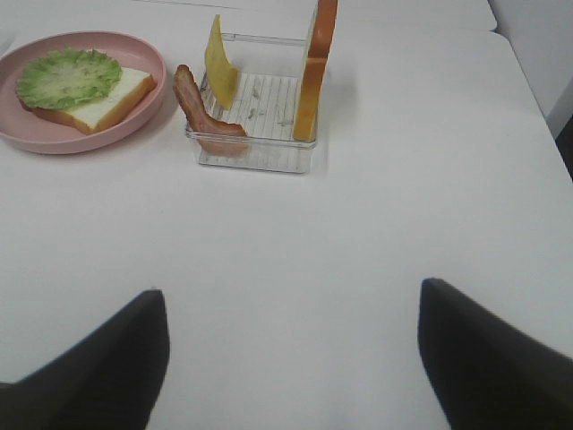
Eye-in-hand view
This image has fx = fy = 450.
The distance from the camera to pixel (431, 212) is 44cm.
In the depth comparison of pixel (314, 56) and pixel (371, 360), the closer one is pixel (371, 360).
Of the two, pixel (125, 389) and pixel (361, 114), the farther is pixel (361, 114).
